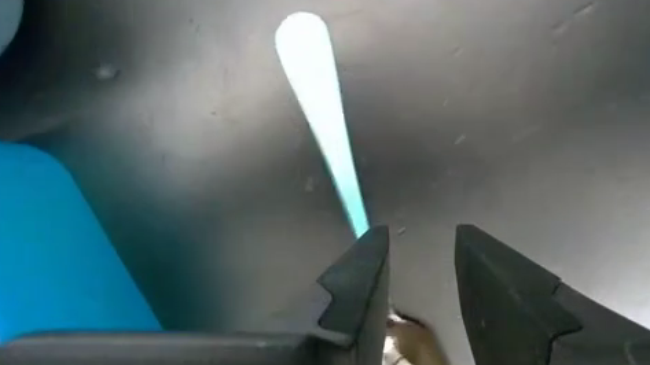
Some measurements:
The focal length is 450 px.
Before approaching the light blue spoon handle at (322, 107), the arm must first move 3.1 cm left and 1.9 cm up.
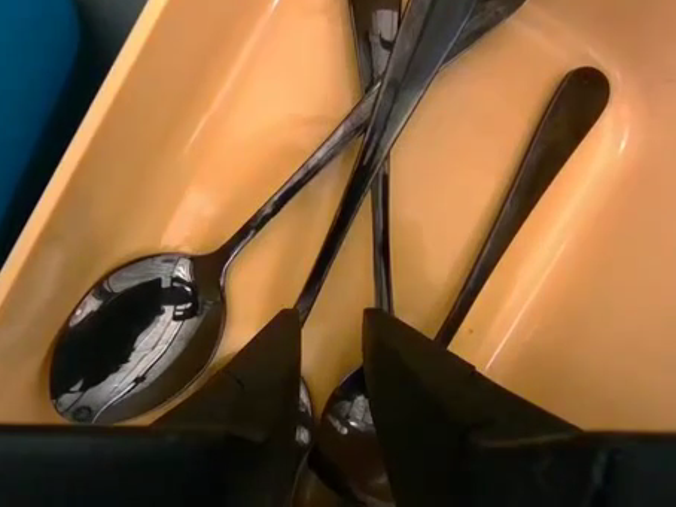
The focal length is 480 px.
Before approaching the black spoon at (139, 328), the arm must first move 5.1 cm left and 1.3 cm down.
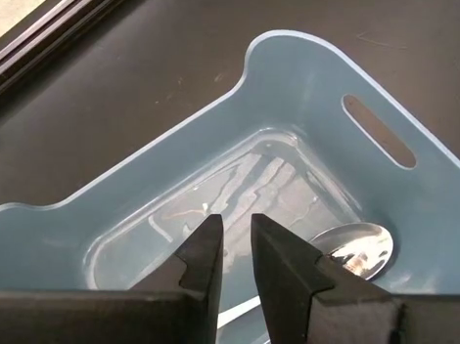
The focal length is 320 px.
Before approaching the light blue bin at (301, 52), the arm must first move 3.7 cm right and 5.8 cm up.
